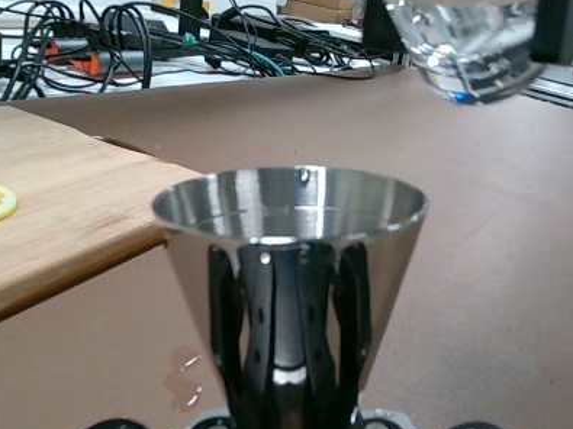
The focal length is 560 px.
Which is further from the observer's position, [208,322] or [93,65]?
[93,65]

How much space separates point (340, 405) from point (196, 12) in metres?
1.046

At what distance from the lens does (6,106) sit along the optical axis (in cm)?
50.6

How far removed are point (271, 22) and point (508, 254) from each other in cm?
96.0

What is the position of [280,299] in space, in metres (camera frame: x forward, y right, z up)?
(0.079, -0.001, -0.012)

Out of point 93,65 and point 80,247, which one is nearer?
point 80,247

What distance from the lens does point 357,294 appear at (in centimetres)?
8.2

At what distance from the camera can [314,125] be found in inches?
26.51

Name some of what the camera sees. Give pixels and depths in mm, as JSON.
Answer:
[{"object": "small steel cone cup", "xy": [289, 219], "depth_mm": 111}]

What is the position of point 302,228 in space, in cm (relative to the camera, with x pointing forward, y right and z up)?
(11.0, 0.3, -0.3)

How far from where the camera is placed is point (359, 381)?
0.092 meters

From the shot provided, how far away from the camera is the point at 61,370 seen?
242mm

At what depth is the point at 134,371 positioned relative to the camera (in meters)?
0.247

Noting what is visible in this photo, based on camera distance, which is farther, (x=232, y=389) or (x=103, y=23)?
(x=103, y=23)

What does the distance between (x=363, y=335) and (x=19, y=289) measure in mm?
228

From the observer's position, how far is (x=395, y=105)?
880mm

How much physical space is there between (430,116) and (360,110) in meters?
0.126

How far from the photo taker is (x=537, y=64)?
0.197 meters
